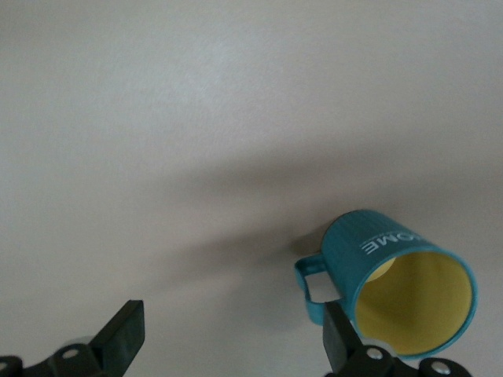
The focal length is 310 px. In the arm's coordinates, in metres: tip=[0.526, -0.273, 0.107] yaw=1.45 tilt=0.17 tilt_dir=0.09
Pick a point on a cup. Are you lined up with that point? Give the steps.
Cup: pixel (407, 290)
Where the gripper would land: (237, 229)
Error right in the picture ~ 0.141 m
Error up in the picture ~ -0.045 m
Picture right, in the arm's axes = (cos(yaw), sin(yaw)) = (cos(1.45), sin(1.45)) = (0.121, 0.993)
Picture up, in the arm's axes = (-sin(yaw), cos(yaw)) = (-0.993, 0.121)
Move = error right * picture right + error up * picture up = 0.141 * (0.121, 0.993) + (-0.045) * (-0.993, 0.121) = (0.062, 0.135) m
Goal = tip + move = (0.526, -0.273) + (0.062, 0.135) = (0.588, -0.138) m
Distance to move = sqrt(0.062**2 + 0.135**2) = 0.149 m
Lined up (within 0.02 m)? 0.149 >= 0.02, so no
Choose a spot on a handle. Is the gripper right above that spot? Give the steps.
Handle: pixel (311, 265)
Where the gripper would land: (237, 229)
Error right in the picture ~ 0.065 m
Error up in the picture ~ -0.030 m
Picture right, in the arm's axes = (cos(yaw), sin(yaw)) = (cos(1.45), sin(1.45)) = (0.121, 0.993)
Picture up, in the arm's axes = (-sin(yaw), cos(yaw)) = (-0.993, 0.121)
Move = error right * picture right + error up * picture up = 0.065 * (0.121, 0.993) + (-0.030) * (-0.993, 0.121) = (0.038, 0.061) m
Goal = tip + move = (0.526, -0.273) + (0.038, 0.061) = (0.564, -0.212) m
Distance to move = sqrt(0.038**2 + 0.061**2) = 0.072 m
Lined up (within 0.02 m)? 0.072 >= 0.02, so no
